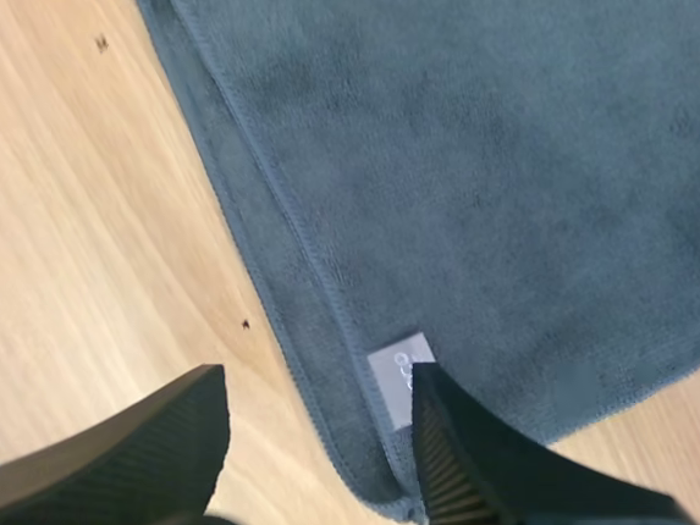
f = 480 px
If I'm looking through this camera, how far away is the surface at (75, 304)?
=> The distance between the lens and the surface at (75, 304) is 7.0 inches.
what is distance of the surface at (395, 458) to the camera
=> The camera sees the surface at (395, 458) at a depth of 7.2 inches.
Say the depth of the surface at (134, 66).
=> Measured from the camera, the surface at (134, 66) is 7.2 inches away.
